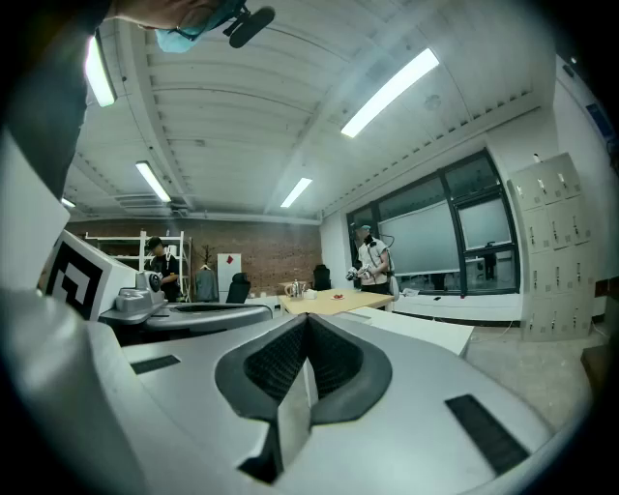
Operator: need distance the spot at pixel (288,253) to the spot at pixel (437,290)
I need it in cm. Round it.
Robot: around 369 centimetres
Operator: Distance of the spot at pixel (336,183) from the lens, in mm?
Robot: around 3039 millimetres
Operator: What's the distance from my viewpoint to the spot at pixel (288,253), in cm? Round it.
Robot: around 427 centimetres
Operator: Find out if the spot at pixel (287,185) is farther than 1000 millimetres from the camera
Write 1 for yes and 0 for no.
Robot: 1
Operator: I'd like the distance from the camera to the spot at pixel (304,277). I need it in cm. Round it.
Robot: around 436 centimetres
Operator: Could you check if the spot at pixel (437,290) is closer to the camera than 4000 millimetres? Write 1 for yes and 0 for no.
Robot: 1
